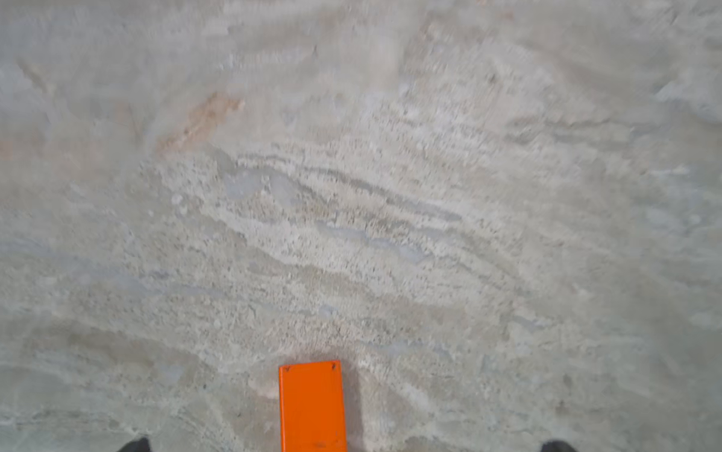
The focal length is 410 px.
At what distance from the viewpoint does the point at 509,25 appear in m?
0.28

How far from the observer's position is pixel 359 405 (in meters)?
0.20

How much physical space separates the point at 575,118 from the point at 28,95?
33.5cm

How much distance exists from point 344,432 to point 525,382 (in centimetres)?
9.7

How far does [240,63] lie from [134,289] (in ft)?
0.46

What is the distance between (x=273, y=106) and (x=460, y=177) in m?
0.12

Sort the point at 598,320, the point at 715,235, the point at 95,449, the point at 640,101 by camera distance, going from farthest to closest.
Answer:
the point at 640,101, the point at 715,235, the point at 598,320, the point at 95,449

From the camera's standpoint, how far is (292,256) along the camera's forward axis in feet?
0.72

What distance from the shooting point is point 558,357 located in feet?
0.70

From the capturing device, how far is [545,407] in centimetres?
20.7

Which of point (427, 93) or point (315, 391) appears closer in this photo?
point (315, 391)

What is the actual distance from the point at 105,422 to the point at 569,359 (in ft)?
0.77

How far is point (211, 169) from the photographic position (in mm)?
232

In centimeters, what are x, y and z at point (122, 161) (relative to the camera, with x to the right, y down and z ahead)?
(-13.7, -3.4, 22.9)

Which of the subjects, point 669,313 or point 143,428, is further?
point 669,313

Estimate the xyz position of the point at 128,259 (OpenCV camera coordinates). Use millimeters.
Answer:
(-124, 17, 213)

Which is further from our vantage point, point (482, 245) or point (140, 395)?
point (482, 245)

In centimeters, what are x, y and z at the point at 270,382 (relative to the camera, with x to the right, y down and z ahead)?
(-4.6, 7.3, 20.0)

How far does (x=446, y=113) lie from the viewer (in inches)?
10.07

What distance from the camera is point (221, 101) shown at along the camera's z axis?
0.809ft

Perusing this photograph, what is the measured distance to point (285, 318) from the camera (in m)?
0.21

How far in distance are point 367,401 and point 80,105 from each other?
0.747 feet

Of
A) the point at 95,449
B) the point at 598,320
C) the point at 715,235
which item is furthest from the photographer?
the point at 715,235
